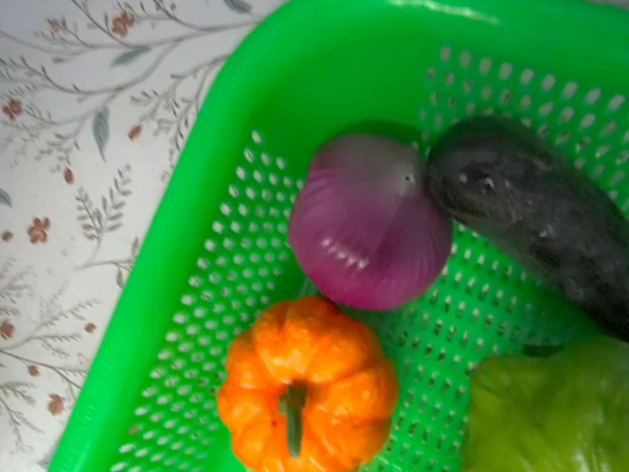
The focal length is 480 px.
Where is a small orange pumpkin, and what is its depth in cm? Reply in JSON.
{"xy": [308, 393], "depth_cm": 19.6}
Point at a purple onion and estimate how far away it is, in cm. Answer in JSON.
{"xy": [366, 231], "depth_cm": 19.0}
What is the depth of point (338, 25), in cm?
17.1
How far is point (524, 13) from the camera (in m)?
0.15
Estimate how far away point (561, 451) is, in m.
0.15
